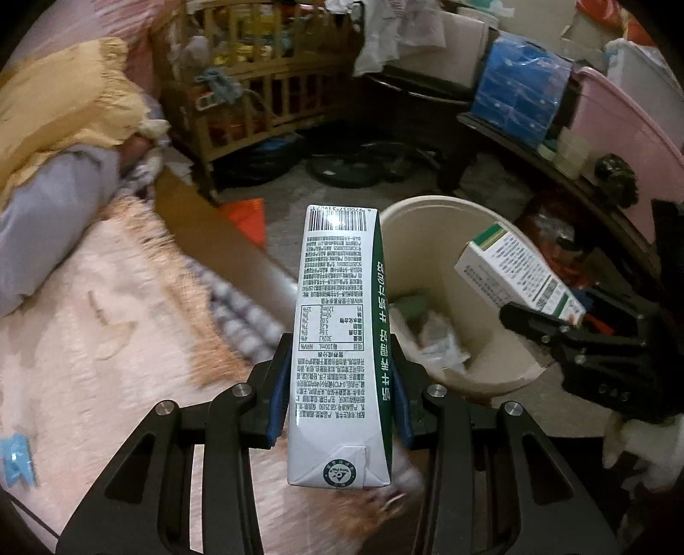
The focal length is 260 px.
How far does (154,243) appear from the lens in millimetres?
237

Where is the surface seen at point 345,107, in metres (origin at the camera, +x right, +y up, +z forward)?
(0.035, 0.848, 1.114)

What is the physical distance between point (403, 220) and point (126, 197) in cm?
38.4

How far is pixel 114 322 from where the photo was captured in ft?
0.629

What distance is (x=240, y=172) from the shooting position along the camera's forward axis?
3.184ft

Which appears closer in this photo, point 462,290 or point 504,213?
point 462,290

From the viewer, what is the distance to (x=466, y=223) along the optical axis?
1.144 feet

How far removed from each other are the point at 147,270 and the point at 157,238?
47mm

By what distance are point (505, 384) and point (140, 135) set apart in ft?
1.943

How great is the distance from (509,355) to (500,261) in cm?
24.1

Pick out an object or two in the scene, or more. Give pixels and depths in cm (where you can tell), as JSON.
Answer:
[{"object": "blue bag", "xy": [519, 98], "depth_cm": 53.5}, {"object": "milk carton", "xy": [339, 341], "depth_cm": 9.4}, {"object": "blue wrapper", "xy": [15, 459]}, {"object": "medicine box", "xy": [517, 273], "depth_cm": 14.3}, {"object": "pink bedspread", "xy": [107, 308]}]

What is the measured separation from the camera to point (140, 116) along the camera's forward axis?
0.789 ft

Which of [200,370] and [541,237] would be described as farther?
[541,237]

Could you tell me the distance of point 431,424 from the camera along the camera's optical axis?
0.218ft

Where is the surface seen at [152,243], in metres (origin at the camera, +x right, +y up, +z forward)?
(-0.203, 0.037, 0.235)

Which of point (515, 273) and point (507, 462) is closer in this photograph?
point (507, 462)

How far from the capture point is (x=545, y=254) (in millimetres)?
681

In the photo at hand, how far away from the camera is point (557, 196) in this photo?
0.704m
